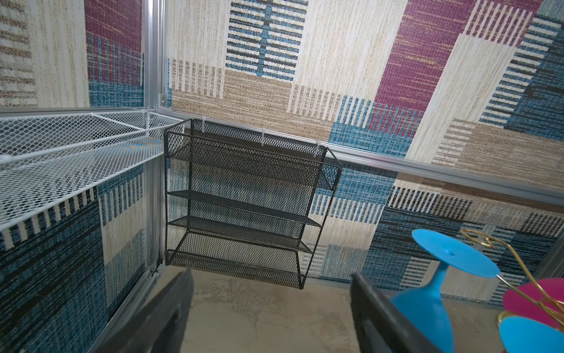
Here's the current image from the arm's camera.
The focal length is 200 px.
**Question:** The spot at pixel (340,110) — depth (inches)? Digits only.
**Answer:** 19

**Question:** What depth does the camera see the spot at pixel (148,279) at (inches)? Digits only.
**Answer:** 21

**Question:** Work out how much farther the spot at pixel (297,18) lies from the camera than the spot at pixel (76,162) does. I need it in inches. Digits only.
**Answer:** 7

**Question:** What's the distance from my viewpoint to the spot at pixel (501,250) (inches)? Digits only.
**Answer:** 25

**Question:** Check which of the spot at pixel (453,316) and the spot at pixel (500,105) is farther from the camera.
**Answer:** spot at pixel (453,316)

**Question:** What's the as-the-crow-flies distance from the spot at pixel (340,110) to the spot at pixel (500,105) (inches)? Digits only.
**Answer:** 15

